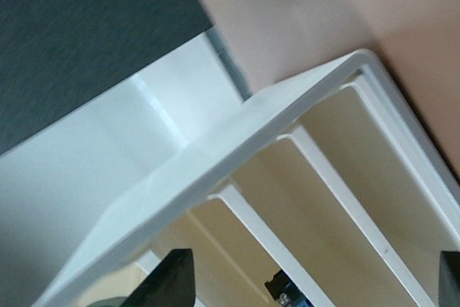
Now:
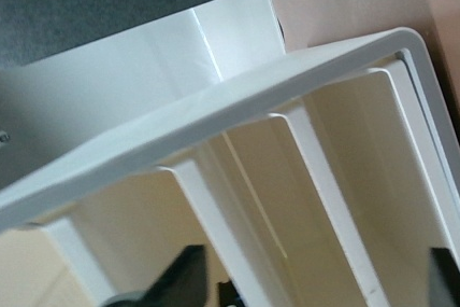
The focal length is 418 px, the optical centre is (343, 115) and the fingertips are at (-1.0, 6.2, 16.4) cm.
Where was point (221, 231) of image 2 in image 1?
[266, 234]
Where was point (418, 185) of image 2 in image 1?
[403, 172]
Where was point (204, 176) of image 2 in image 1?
[243, 194]
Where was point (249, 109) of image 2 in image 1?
[265, 135]
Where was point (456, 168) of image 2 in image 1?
[429, 152]
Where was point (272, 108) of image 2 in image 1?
[280, 131]
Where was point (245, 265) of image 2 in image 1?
[292, 258]
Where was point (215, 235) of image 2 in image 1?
[262, 238]
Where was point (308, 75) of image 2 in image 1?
[302, 100]
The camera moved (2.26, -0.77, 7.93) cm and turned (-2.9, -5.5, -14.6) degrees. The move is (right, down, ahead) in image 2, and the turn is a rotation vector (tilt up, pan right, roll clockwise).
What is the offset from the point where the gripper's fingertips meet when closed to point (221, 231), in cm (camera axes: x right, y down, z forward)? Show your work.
Match in image 1: (266, 234)
Lens distortion: small
Without the rotation = (266, 234) rotated by (2.9, 5.5, 14.6) degrees = (283, 192)
Shift in x = 283 - 221 = 62 px
Pixels from centre = 283 - 343 = -60 px
Depth = (focal length * move right - pixels from centre * move ahead) / shift = (418 * 2.26 - (-60) * 7.93) / 62 = (944.68 - (-475.8)) / 62 = 1420.48 / 62 = 22.9 cm
Right of the camera = (x - centre x) * depth / focal length = (221 - 343) * 22.9 / 418 = -6.7 cm
Down from the camera = (y - centre y) * depth / focal length = (231 - 115) * 22.9 / 418 = 6.4 cm
From the fingertips = (right, down, depth) - fingertips = (-6.7, 6.4, 22.9) - (-1.0, 6.2, 16.4) = (-5.7, 0.2, 6.5) cm
If I closed now, would that point be between the fingertips? no
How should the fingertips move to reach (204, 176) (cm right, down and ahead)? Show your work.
Match in image 1: (243, 194)
Lens distortion: small
Without the rotation = (243, 194) rotated by (2.9, 5.5, 14.6) degrees = (271, 149)
Shift in x = 271 - 204 = 67 px
Pixels from centre = 271 - 343 = -72 px
Depth = (focal length * move right - pixels from centre * move ahead) / shift = (418 * 2.26 - (-72) * 7.93) / 67 = (944.68 - (-570.96)) / 67 = 1515.64 / 67 = 22.6 cm
Right of the camera = (x - centre x) * depth / focal length = (204 - 343) * 22.6 / 418 = -7.5 cm
Down from the camera = (y - centre y) * depth / focal length = (176 - 115) * 22.6 / 418 = 3.3 cm
From the fingertips = (right, down, depth) - fingertips = (-7.5, 3.3, 22.6) - (-1.0, 6.2, 16.4) = (-6.5, -2.9, 6.2) cm
If I closed now, would that point be between the fingertips? no
